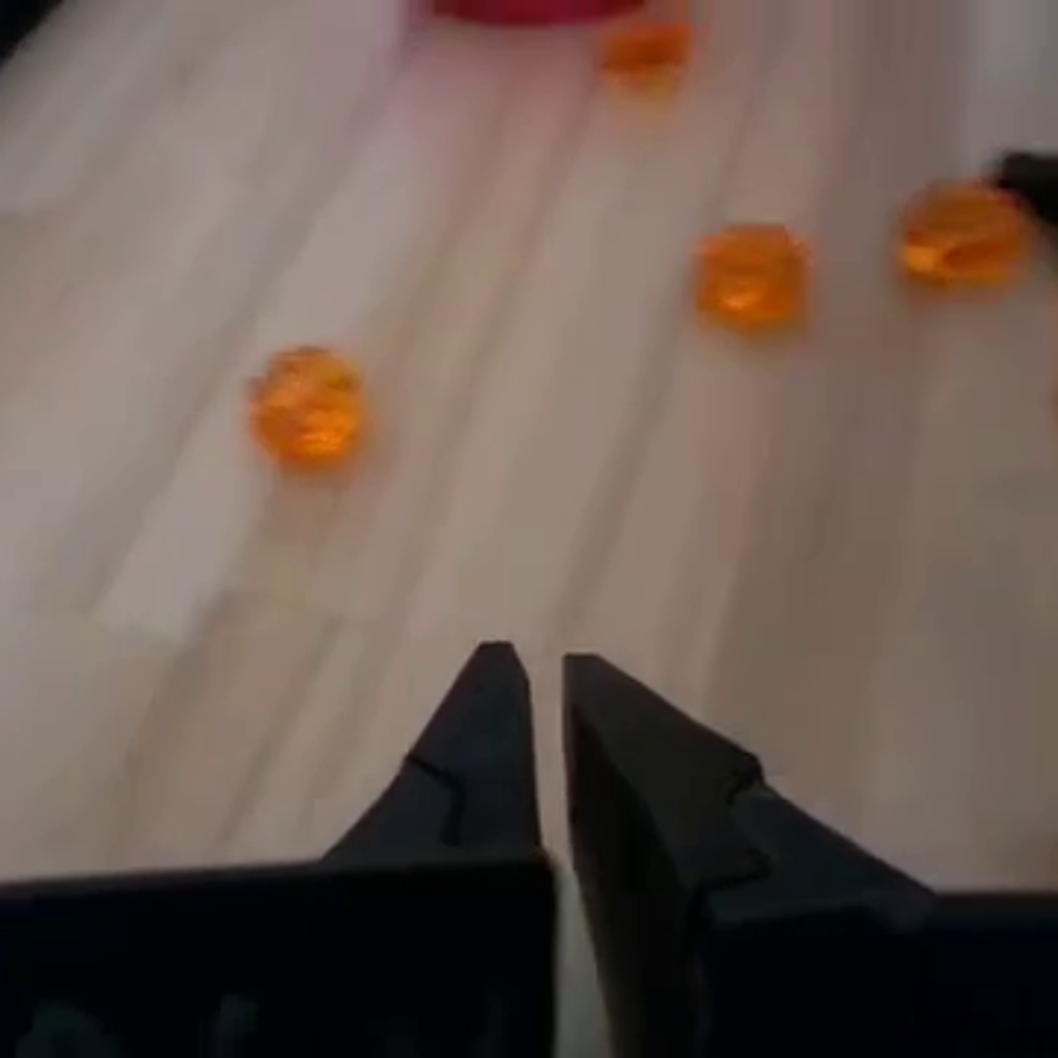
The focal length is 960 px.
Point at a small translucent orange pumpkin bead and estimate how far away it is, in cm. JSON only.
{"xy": [642, 48], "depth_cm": 23.8}
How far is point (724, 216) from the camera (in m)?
0.214
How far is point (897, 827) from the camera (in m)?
0.141
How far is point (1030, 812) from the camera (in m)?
0.140
